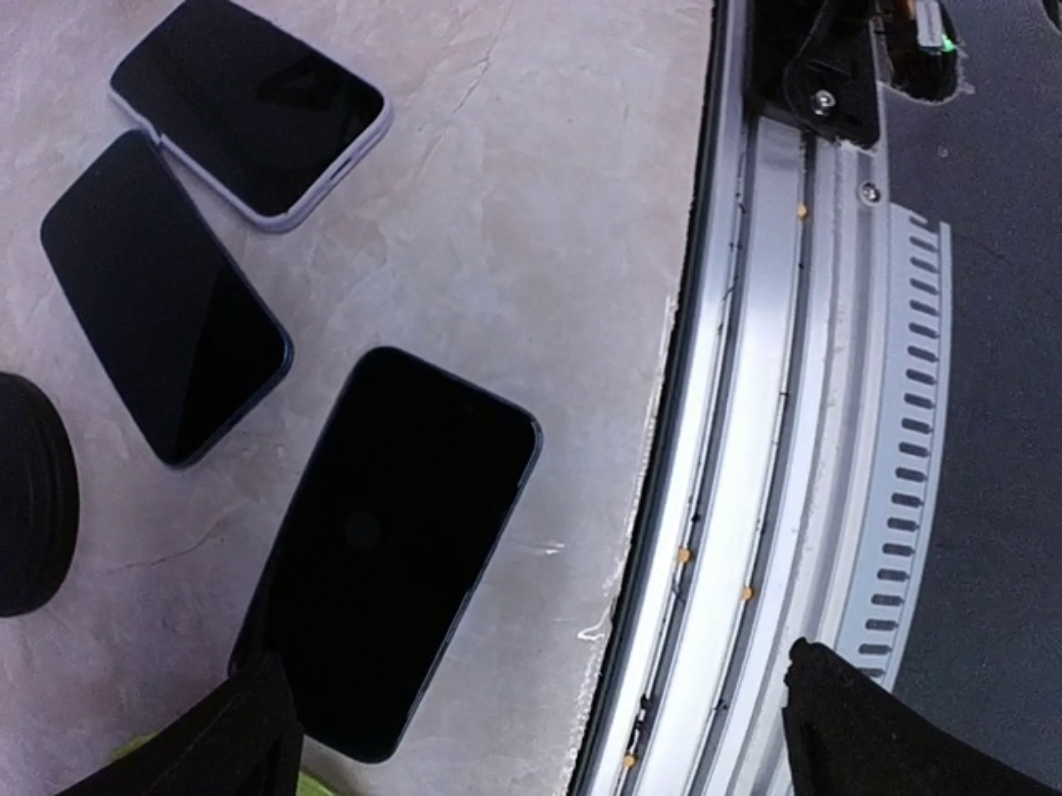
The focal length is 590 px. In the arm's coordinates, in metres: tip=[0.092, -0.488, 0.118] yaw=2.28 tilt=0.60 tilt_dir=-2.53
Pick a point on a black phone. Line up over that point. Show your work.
Black phone: at (422, 463)
Where the gripper would land: (518, 584)
Offset right in the image ≈ -0.032 m
Offset up in the image ≈ 0.044 m
Image right, in the arm's axes = (cos(yaw), sin(yaw)) = (cos(2.28), sin(2.28)) = (-0.651, 0.759)
Image up, in the arm's axes = (-sin(yaw), cos(yaw)) = (-0.759, -0.651)
Move = offset right × image right + offset up × image up = -0.032 × (-0.651, 0.759) + 0.044 × (-0.759, -0.651) = (-0.013, -0.053) m
Target = tip + move = (0.092, -0.488) + (-0.013, -0.053) = (0.079, -0.541) m
Length of the move = √((-0.013)² + (-0.053)²) = 0.055 m
Lined up to begin with (within 0.02 m)? 0.055 ≥ 0.02, so no
